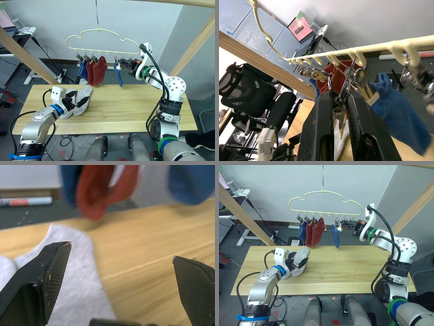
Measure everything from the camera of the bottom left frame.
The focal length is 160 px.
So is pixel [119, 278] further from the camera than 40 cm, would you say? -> No.
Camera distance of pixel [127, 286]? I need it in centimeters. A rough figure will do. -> 24 cm.
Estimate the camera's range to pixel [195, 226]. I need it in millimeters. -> 341 mm.
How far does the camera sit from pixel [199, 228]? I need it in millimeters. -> 339 mm.
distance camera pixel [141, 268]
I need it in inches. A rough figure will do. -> 10 in.
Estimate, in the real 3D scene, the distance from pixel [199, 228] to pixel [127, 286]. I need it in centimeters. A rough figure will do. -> 22 cm.
